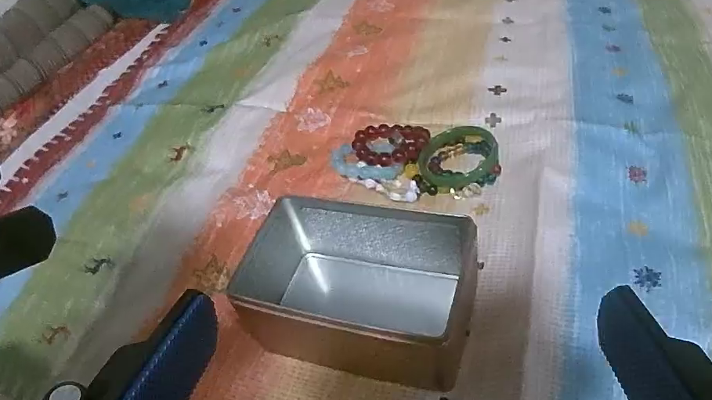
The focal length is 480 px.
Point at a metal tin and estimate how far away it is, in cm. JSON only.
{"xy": [366, 290], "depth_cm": 34.0}
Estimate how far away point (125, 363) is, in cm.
7.6
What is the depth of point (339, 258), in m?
0.362
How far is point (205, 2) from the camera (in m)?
0.790
